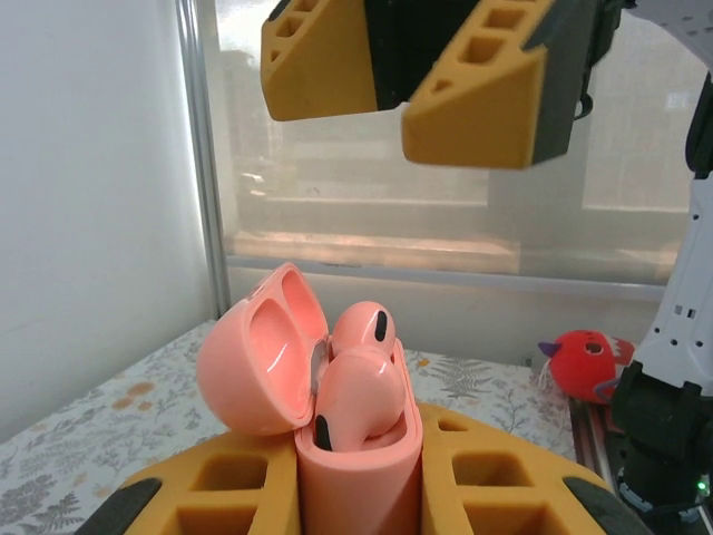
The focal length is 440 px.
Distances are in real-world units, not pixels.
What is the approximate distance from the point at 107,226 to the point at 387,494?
803 millimetres

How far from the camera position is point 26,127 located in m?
0.61

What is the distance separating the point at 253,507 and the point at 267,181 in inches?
34.90

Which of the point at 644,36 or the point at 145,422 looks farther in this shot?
the point at 644,36

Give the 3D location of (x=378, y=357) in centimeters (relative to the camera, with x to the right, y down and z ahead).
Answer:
(0.5, 1.5, 7.6)

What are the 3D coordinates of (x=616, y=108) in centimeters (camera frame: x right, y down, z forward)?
(41.7, -25.0, 68.3)

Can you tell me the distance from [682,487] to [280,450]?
504mm

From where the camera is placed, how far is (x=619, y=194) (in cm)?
71.5

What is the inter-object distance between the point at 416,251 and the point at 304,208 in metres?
0.24

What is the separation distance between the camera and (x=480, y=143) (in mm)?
121

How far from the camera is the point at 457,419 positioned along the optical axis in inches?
3.22

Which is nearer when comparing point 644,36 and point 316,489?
point 316,489

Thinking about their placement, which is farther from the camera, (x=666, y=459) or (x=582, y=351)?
(x=582, y=351)

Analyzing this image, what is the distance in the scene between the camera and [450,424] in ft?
0.27

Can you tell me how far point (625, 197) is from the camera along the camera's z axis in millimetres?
713

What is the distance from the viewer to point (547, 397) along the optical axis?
63.5 cm

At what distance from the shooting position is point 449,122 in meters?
0.12
